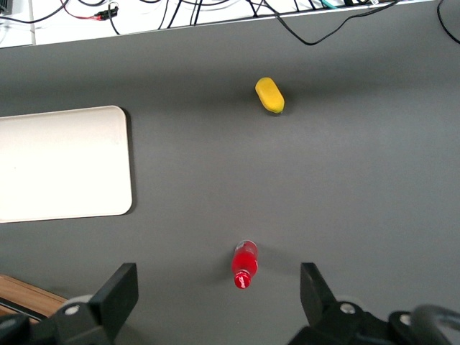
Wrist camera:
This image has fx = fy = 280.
Operator: Say whether the arm needs to shift left or right to align with the bottle.
Robot: right
Operator: Along the viewing direction, how far away is the bottle, in millimeters? Number only.
Robot: 541
